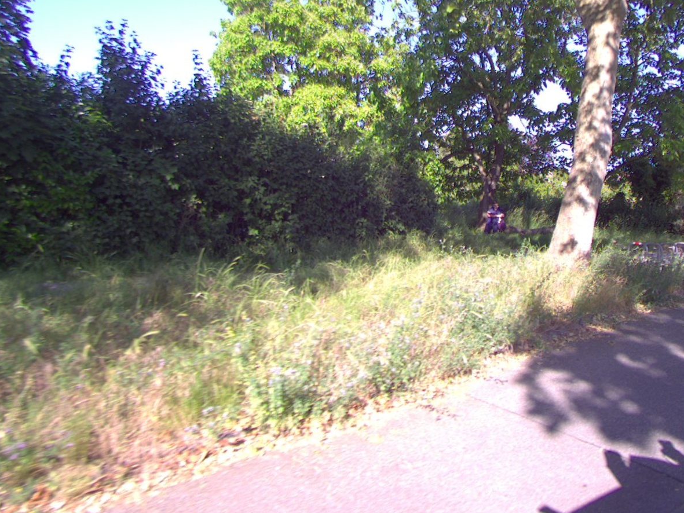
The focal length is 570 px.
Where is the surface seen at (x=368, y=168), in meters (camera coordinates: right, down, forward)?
(0.59, -1.88, 12.71)

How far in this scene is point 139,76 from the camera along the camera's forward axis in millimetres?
9696

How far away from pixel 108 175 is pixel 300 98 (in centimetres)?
2186

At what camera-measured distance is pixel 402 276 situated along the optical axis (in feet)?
19.4

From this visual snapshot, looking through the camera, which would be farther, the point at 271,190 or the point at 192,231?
the point at 271,190

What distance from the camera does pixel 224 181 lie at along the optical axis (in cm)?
1024

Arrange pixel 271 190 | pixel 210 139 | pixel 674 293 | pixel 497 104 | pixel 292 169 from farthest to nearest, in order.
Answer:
pixel 497 104 → pixel 271 190 → pixel 292 169 → pixel 210 139 → pixel 674 293

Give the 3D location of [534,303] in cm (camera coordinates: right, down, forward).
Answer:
(215, 50, 627)

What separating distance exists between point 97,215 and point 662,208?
21.3m

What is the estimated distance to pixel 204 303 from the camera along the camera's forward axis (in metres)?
5.14

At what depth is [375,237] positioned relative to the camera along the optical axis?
12411mm

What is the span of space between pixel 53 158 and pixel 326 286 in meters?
5.01

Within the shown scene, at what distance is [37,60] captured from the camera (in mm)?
9055

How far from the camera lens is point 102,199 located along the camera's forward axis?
9886 mm

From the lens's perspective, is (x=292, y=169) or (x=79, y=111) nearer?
(x=79, y=111)

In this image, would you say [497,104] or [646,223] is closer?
[497,104]

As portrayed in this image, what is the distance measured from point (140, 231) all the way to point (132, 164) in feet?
4.01

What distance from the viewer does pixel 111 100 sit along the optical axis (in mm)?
9940

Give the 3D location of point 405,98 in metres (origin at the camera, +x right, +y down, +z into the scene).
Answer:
(2.09, -4.97, 18.46)

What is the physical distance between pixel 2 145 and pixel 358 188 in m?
5.96

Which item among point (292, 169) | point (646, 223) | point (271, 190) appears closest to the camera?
point (292, 169)

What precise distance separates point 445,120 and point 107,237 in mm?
15992

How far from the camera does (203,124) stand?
34.7 feet
